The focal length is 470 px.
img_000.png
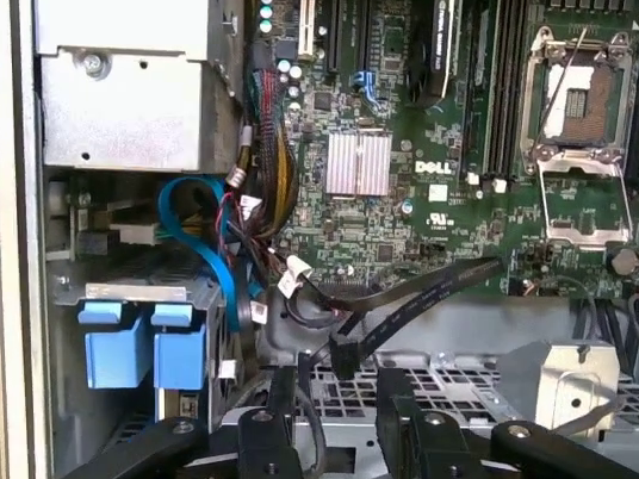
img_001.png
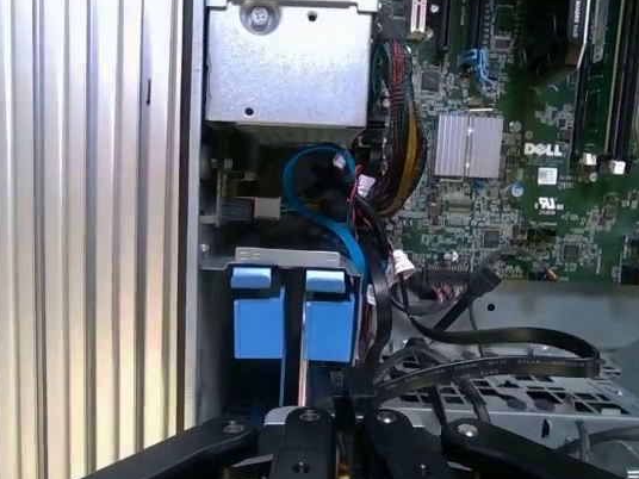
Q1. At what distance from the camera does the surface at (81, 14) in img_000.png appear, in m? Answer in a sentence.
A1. The depth of the surface at (81, 14) in img_000.png is 0.173 metres.

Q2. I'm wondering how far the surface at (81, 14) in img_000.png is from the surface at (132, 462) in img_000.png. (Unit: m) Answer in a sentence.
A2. The segment joining the surface at (132, 462) in img_000.png and the surface at (81, 14) in img_000.png has a length of 0.162 metres.

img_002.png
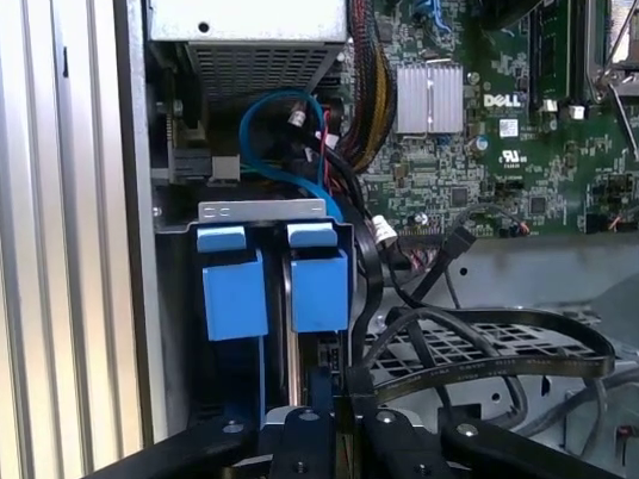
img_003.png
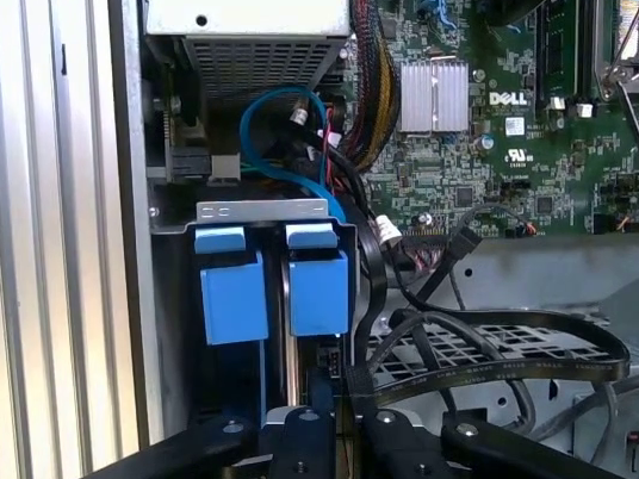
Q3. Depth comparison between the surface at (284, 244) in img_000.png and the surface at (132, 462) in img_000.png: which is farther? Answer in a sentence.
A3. Given the surface at (284, 244) in img_000.png and the surface at (132, 462) in img_000.png, the farther one from the lens is the surface at (284, 244) in img_000.png.

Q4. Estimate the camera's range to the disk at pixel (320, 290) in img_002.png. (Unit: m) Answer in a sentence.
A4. The disk at pixel (320, 290) in img_002.png is at a depth of 0.167 metres.

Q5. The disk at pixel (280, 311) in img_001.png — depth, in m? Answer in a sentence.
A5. Measured from the camera, the disk at pixel (280, 311) in img_001.png is 0.200 metres away.

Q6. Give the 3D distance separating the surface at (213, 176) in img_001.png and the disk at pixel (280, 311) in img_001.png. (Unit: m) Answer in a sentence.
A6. The disk at pixel (280, 311) in img_001.png lies at a distance from the surface at (213, 176) in img_001.png of about 0.067 metres.

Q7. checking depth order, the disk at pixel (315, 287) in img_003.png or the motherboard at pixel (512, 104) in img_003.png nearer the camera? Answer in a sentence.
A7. Of the motherboard at pixel (512, 104) in img_003.png and the disk at pixel (315, 287) in img_003.png, the one nearer the lens is the disk.

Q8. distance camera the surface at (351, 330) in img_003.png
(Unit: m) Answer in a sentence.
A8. The range from the camera to the surface at (351, 330) in img_003.png is 0.178 metres.

